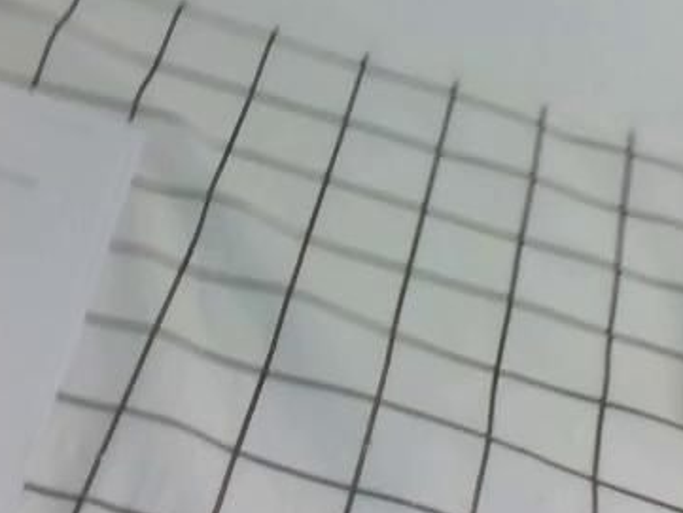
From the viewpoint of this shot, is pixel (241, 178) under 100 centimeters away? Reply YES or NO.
YES.
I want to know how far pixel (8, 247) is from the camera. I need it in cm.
Roughly 47.1 centimeters.
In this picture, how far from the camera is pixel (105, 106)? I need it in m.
Roughly 0.537 meters.
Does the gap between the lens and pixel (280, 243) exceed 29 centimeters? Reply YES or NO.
YES.
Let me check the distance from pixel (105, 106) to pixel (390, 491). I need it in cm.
Roughly 22.6 centimeters.
